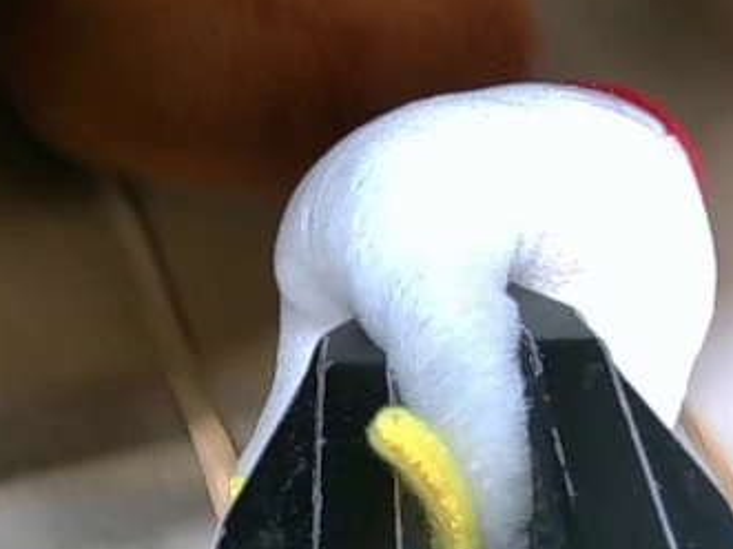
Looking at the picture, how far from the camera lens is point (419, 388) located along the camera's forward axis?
71 mm

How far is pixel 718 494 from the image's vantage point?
0.065 metres

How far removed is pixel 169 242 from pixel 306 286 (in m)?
0.063

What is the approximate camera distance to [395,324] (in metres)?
0.075

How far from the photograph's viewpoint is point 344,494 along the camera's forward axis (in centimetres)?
6.3

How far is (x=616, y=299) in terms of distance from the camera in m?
0.096

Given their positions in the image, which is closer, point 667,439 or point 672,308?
point 667,439

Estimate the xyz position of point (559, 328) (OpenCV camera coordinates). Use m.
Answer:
(0.017, 0.005, 0.078)

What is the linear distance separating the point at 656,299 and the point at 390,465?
4.9 cm

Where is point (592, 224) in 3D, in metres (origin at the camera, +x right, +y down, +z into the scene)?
(0.024, -0.005, 0.094)

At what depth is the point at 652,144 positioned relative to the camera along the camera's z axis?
110 mm

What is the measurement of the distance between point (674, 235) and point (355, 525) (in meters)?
0.061

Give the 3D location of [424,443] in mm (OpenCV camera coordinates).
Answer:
(4, 13, 66)

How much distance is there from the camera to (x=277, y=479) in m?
0.066

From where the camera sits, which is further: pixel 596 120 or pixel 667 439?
pixel 596 120

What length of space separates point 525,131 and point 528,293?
0.83 inches

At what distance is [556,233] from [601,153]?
1.6 cm

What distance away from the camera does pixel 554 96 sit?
10.8 cm

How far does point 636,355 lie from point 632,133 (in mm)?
29

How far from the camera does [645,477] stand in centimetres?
6.4
